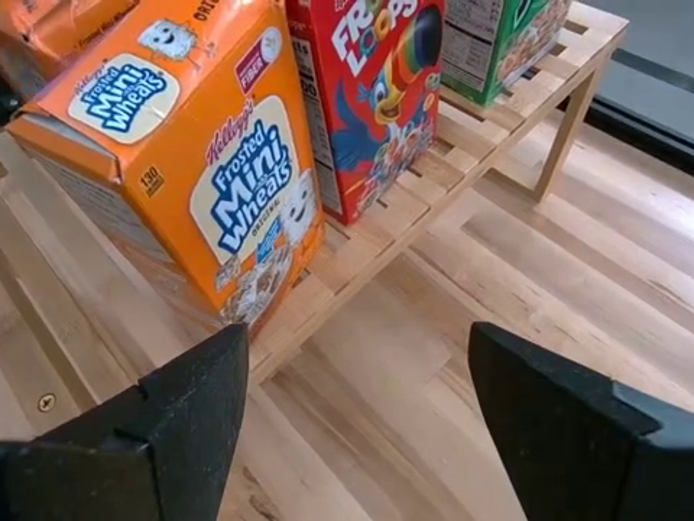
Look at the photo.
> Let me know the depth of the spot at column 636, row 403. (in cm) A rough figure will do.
approx. 7 centimetres
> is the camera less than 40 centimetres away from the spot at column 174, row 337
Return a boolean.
true
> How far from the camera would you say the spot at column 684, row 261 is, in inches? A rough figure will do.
approx. 16 inches
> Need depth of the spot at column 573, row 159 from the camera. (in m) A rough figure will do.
approx. 0.46 metres
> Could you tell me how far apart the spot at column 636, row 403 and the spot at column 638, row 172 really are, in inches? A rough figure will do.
approx. 18 inches
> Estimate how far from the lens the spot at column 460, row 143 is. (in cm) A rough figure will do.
approx. 26 centimetres
